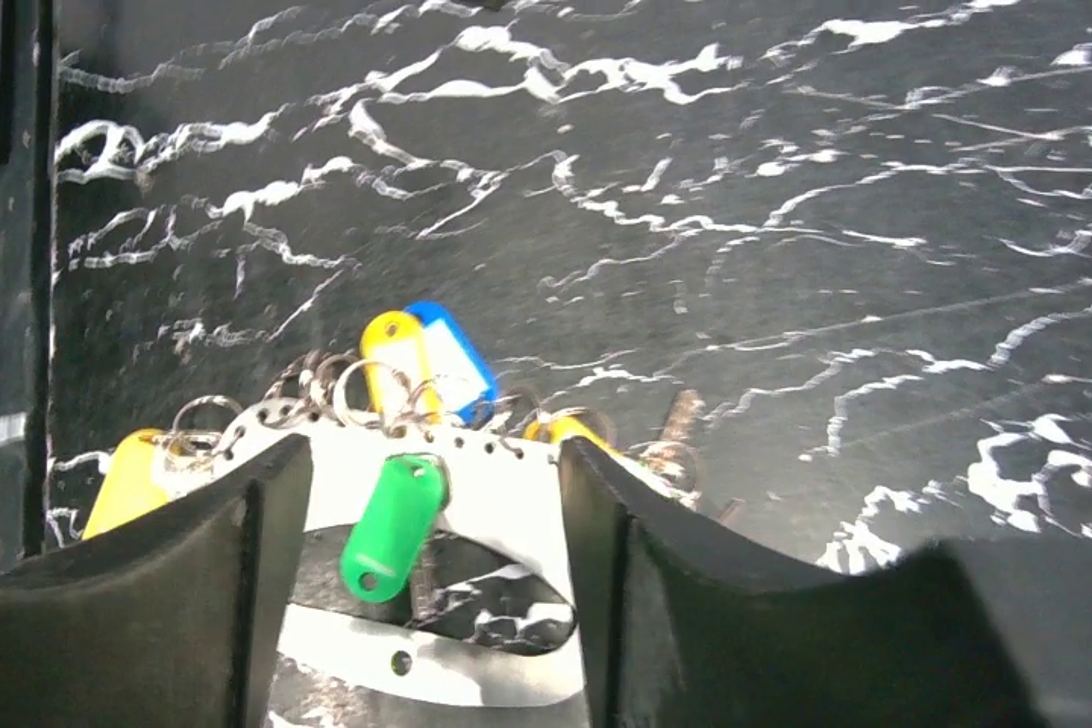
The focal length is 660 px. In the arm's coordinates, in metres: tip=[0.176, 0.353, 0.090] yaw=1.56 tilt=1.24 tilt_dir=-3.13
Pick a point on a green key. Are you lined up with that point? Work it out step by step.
Green key: at (392, 531)
Spot straight below the gripper: (449, 500)
Gap right in the image ~ -0.018 m
Gap up in the image ~ -0.010 m
Image right, in the arm's axes = (cos(yaw), sin(yaw)) = (cos(1.56), sin(1.56)) = (0.011, 1.000)
Image up, in the arm's axes = (-sin(yaw), cos(yaw)) = (-1.000, 0.011)
Move = gap right * image right + gap up * image up = -0.018 * (0.011, 1.000) + (-0.010) * (-1.000, 0.011) = (0.010, -0.018) m
Goal = tip + move = (0.176, 0.353) + (0.010, -0.018) = (0.186, 0.335) m
Distance to move = sqrt(0.010**2 + (-0.018)**2) = 0.021 m
Lined up (within 0.02 m)? 0.021 >= 0.02, so no
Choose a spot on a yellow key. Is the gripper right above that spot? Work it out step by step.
Yellow key: at (132, 496)
Spot straight below the gripper: (449, 500)
Gap right in the image ~ -0.106 m
Gap up in the image ~ 0.003 m
Image right, in the arm's axes = (cos(yaw), sin(yaw)) = (cos(1.56), sin(1.56)) = (0.011, 1.000)
Image up, in the arm's axes = (-sin(yaw), cos(yaw)) = (-1.000, 0.011)
Move = gap right * image right + gap up * image up = -0.106 * (0.011, 1.000) + 0.003 * (-1.000, 0.011) = (-0.004, -0.106) m
Goal = tip + move = (0.176, 0.353) + (-0.004, -0.106) = (0.172, 0.247) m
Distance to move = sqrt((-0.004)**2 + (-0.106)**2) = 0.106 m
Lined up (within 0.02 m)? 0.106 >= 0.02, so no
